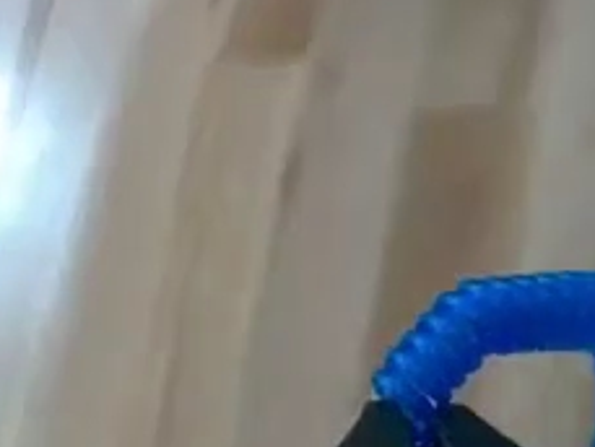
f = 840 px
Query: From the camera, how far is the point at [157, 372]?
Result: Roughly 29.5 cm.
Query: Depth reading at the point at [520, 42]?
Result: Roughly 27.3 cm.
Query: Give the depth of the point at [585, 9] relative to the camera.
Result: Roughly 26.6 cm.
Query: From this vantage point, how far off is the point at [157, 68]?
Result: Roughly 34.2 cm.
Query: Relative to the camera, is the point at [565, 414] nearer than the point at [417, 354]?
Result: No.
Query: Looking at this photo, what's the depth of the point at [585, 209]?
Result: Roughly 24.5 cm.
